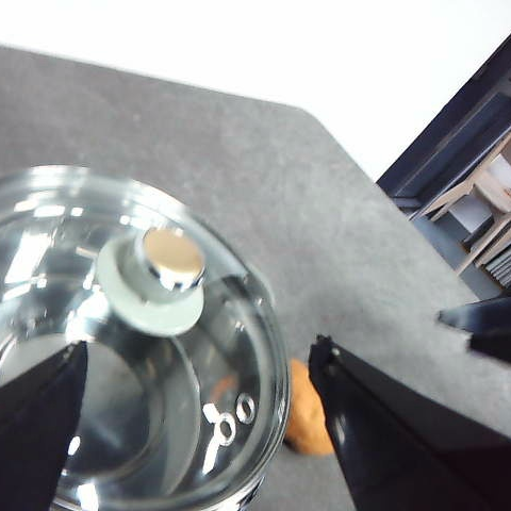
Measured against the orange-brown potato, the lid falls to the left in the image.
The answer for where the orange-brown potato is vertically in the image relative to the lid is down.
